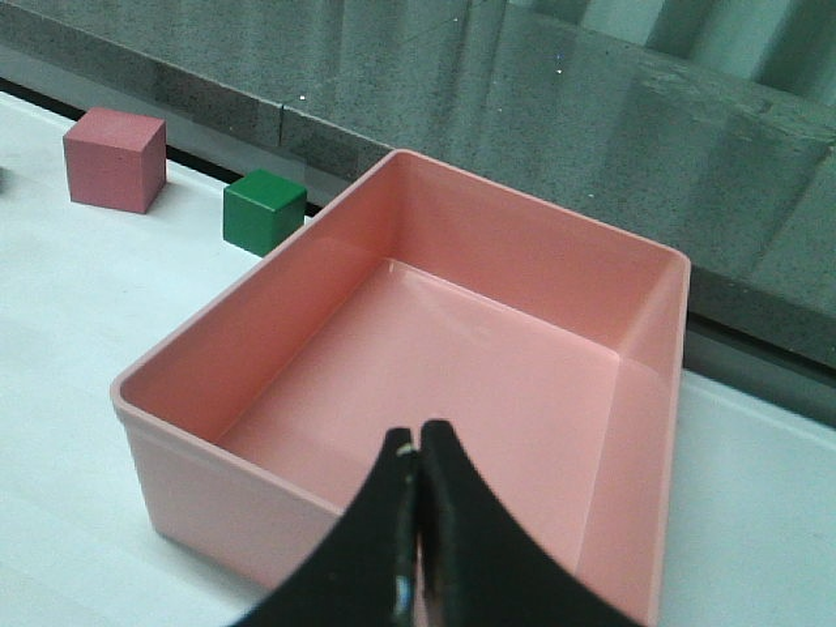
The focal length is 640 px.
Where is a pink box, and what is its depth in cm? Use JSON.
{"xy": [439, 294], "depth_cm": 53.2}
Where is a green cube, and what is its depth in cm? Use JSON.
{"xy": [263, 203], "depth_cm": 50.7}
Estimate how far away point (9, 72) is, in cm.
64.8
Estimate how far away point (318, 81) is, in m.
0.603
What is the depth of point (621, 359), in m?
0.505
